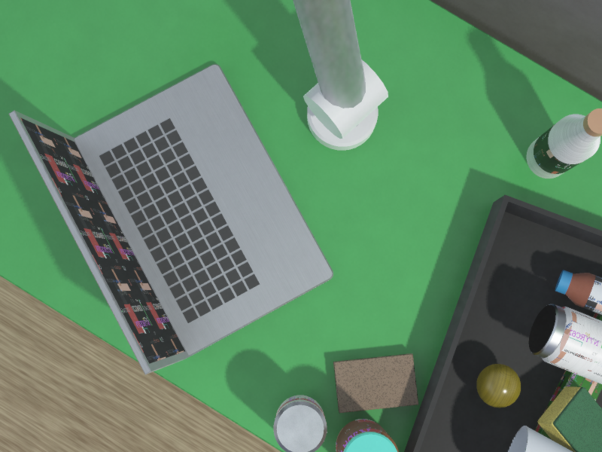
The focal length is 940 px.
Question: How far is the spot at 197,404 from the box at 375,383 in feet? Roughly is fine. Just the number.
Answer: 3

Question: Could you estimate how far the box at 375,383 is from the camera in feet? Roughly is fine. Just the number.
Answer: 4

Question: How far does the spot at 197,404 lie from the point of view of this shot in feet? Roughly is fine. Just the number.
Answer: 7

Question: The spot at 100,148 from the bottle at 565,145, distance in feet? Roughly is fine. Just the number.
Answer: 2

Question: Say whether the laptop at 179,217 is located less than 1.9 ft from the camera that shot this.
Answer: No.

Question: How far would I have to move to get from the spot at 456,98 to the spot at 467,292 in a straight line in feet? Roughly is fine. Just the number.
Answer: 1

